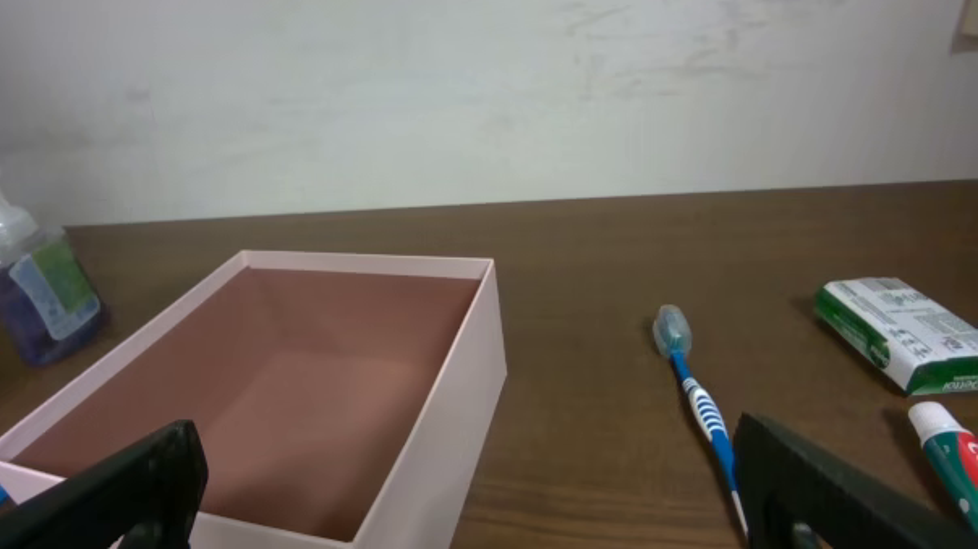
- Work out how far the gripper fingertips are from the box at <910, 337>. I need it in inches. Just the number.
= 13.4
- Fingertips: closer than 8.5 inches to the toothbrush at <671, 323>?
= Nope.
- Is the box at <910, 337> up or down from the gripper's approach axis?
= down
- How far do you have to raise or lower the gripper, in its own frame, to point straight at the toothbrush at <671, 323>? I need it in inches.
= down by 4.7
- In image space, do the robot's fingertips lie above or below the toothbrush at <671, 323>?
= Below.
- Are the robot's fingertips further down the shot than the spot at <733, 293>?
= Yep.
